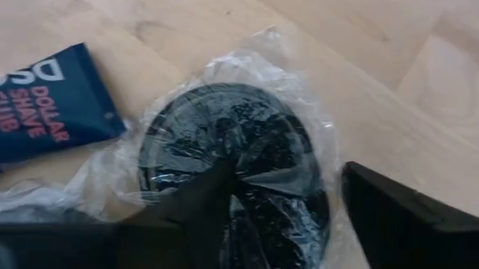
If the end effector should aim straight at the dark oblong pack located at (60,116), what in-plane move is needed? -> Left 3.3 inches and up 1.0 inches.
